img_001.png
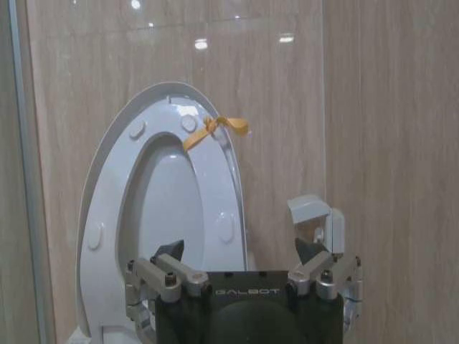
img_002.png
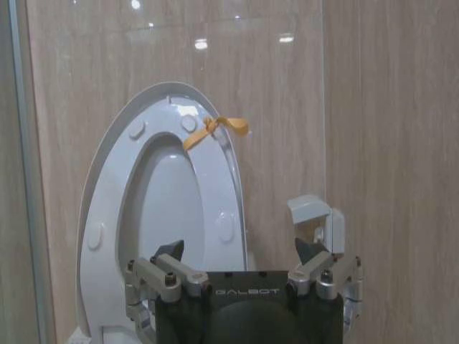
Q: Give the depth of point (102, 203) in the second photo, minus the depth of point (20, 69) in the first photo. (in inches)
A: -11.7 inches
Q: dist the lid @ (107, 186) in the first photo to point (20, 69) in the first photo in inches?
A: 24.6 inches
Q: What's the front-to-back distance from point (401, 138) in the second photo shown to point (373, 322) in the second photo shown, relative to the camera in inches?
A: 4.4 inches
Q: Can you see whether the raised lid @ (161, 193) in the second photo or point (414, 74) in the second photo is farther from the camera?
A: the raised lid @ (161, 193) in the second photo
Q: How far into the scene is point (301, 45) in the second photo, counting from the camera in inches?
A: 31.8 inches
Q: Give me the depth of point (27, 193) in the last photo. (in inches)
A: 33.7 inches
